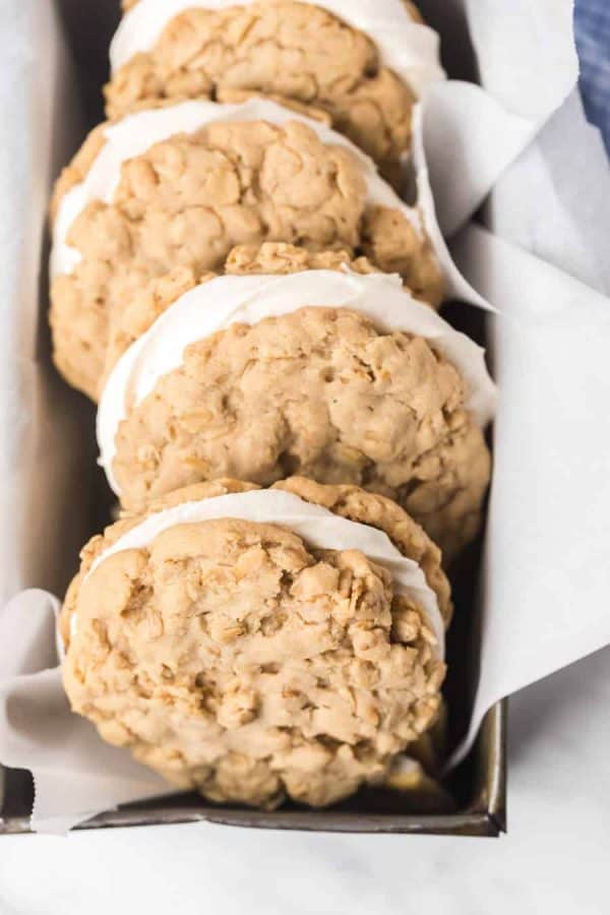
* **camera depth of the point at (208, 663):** 13.2 inches
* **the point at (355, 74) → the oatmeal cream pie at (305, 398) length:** 3.4 inches
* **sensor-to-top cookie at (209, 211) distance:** 14.6 inches
